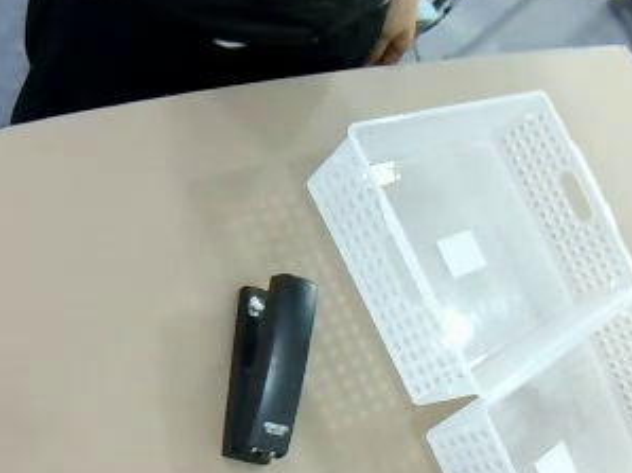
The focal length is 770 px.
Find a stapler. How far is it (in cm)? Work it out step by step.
Position in the image: (268, 365)
Edge pixels: (257, 464), (280, 275)
Apparent size = sqrt((280 - 257)^2 + (464 - 275)^2) = 190 px
Real size: about 11.8 cm
Depth = focal length * real size / apparent size = 770 * 11.8 / 190 = 47.8 cm
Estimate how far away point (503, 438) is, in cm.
61.4
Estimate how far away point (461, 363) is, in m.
0.513
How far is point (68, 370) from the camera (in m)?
0.442
